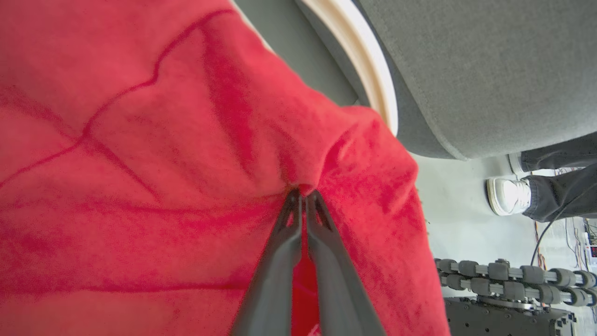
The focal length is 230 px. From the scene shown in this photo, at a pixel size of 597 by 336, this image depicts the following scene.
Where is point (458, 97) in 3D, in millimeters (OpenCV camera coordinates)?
(151, -76, 209)

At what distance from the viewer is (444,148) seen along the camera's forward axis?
0.861ft

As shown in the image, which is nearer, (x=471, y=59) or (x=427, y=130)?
(x=471, y=59)

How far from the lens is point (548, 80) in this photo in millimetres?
170

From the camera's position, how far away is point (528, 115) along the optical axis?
19.6 centimetres

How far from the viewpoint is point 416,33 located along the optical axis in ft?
0.634

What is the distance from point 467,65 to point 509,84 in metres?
0.038

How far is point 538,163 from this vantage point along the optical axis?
703 millimetres

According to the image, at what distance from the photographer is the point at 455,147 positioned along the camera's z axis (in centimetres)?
25.5

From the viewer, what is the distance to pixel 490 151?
0.246 meters

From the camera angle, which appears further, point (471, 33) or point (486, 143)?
point (486, 143)

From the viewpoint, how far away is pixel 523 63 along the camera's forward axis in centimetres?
17.0

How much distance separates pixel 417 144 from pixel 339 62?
13.7cm

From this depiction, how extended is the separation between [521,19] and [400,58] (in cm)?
8.8

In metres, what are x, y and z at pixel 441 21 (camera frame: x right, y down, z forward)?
(0.116, -0.127, 0.178)

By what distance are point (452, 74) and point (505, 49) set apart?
40 millimetres

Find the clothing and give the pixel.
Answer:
(140, 163)

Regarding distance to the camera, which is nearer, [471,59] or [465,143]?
[471,59]
